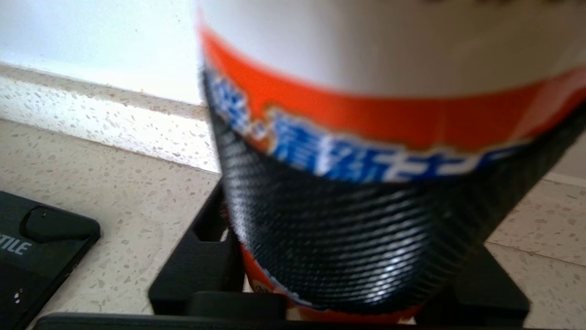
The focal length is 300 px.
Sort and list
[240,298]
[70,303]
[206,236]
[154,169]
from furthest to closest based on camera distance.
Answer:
[154,169] → [70,303] → [206,236] → [240,298]

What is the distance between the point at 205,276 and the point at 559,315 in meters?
0.156

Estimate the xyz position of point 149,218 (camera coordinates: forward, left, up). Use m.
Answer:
(0.158, 0.077, -0.027)

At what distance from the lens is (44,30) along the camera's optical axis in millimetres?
198

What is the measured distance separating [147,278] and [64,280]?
3.8 cm

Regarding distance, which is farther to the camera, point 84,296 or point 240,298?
point 84,296

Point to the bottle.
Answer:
[366, 114]

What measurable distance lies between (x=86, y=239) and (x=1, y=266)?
3.5 centimetres

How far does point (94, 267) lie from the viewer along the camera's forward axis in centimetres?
13.8

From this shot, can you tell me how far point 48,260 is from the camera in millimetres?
136

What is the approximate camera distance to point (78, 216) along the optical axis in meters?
0.152

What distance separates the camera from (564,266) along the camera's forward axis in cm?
14.8

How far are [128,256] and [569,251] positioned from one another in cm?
22.4

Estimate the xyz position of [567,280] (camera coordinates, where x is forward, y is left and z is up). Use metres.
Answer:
(0.143, -0.133, -0.054)

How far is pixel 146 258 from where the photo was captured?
0.142 m

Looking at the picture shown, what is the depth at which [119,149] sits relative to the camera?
0.193 metres

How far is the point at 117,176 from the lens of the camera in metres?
0.177

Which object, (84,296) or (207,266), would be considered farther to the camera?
(84,296)
